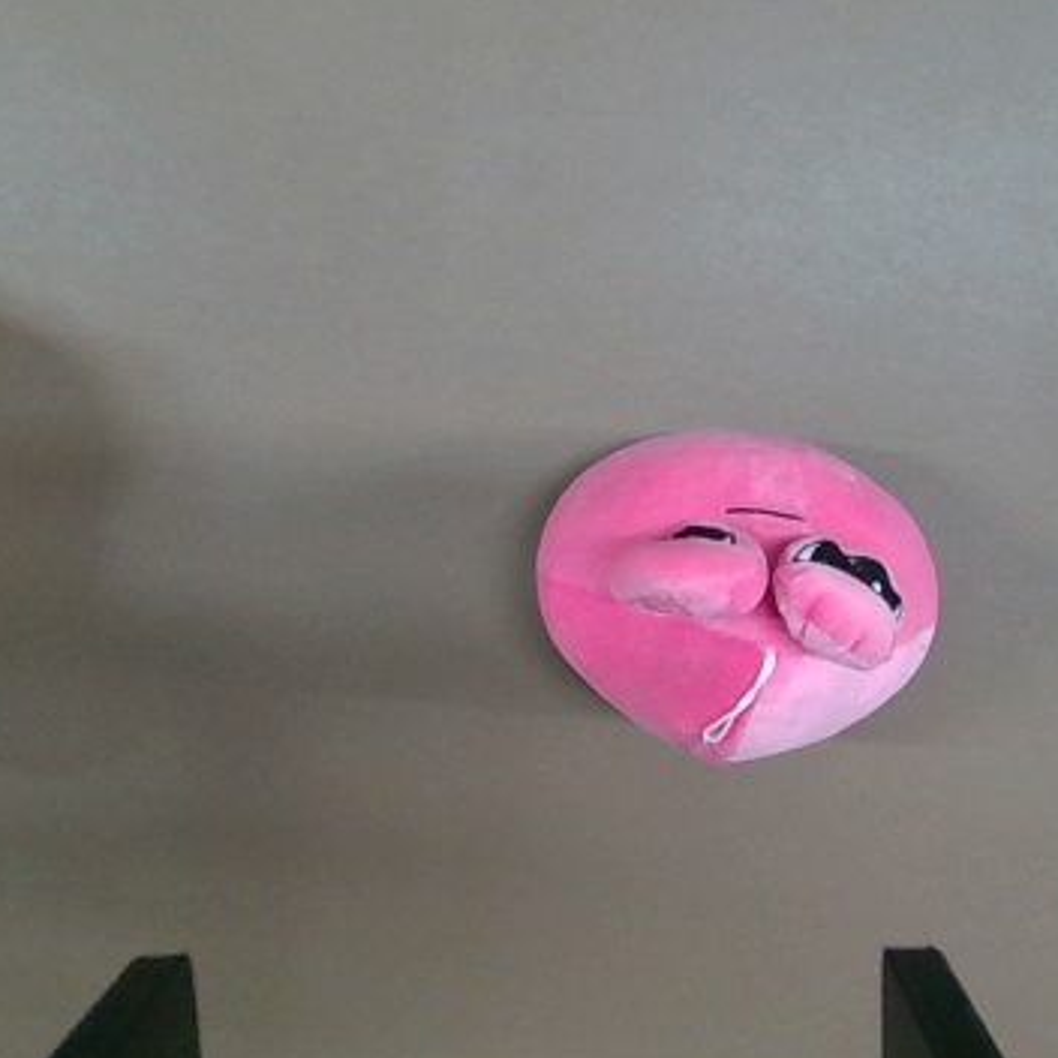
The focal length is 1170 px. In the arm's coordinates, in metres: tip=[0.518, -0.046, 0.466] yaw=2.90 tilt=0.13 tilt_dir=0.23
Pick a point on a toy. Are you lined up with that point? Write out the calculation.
Toy: pixel (737, 593)
Where the gripper would land: (669, 576)
Error right in the image: about 0.026 m
Error up in the image: about -0.007 m
Image right, in the arm's axes = (cos(yaw), sin(yaw)) = (cos(2.90), sin(2.90)) = (-0.971, 0.239)
Image up, in the arm's axes = (-sin(yaw), cos(yaw)) = (-0.239, -0.971)
Move = error right * image right + error up * image up = 0.026 * (-0.971, 0.239) + (-0.007) * (-0.239, -0.971) = (-0.024, 0.013) m
Target = tip + move = (0.518, -0.046) + (-0.024, 0.013) = (0.494, -0.033) m
Length of the move = sqrt((-0.024)^2 + 0.013^2) = 0.027 m
Lined up (within 0.02 m)? 0.027 >= 0.02, so no
